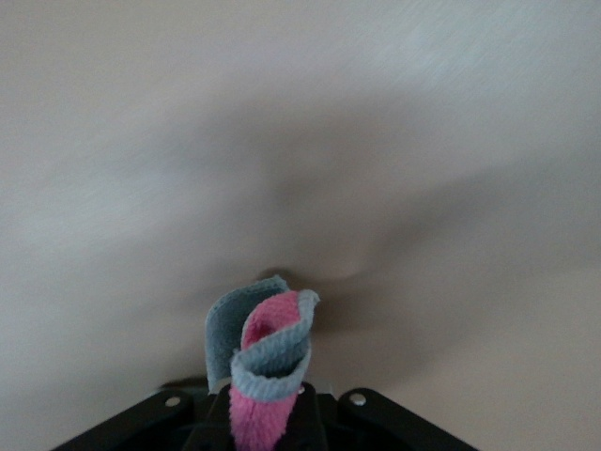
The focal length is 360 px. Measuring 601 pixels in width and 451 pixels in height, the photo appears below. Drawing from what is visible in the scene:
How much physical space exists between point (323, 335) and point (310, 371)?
0.03 metres

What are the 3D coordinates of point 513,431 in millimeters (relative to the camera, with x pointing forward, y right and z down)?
(212, 124, 121)

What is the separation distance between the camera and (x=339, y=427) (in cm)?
10.7

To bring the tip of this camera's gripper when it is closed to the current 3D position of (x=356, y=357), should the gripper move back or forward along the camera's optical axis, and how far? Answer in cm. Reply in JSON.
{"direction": "forward", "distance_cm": 4.8}

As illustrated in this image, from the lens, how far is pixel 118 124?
0.19 m

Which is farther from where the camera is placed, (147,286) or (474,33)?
(147,286)

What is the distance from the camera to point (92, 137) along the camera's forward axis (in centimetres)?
19.3

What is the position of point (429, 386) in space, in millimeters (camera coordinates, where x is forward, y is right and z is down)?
(211, 74, 93)

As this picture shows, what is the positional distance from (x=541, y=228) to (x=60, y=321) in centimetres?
29.1

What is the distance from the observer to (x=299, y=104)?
0.17 meters

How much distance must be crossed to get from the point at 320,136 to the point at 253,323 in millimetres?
96

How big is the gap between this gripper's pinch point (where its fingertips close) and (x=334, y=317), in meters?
0.05

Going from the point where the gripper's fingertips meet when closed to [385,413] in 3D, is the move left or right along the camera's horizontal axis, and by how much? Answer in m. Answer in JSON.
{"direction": "right", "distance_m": 0.034}

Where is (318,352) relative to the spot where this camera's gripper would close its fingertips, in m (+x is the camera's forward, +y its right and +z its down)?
(0.050, 0.020, 0.014)

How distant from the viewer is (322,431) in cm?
9.0

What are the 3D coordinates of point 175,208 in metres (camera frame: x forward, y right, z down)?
(0.199, -0.070, -0.010)

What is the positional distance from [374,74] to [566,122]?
8.5cm

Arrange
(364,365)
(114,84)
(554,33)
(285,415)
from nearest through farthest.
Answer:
1. (285,415)
2. (554,33)
3. (114,84)
4. (364,365)

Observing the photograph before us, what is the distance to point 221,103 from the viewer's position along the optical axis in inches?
6.93

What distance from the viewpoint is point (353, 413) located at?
0.10 m

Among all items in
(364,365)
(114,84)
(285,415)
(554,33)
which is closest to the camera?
(285,415)

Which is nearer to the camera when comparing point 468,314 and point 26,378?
point 468,314

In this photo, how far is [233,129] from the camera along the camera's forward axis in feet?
0.59

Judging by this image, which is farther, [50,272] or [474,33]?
[50,272]

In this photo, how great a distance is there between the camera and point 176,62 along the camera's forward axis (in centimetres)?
17.3

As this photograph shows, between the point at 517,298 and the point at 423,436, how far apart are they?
12.2 centimetres

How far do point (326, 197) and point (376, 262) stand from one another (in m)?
0.04
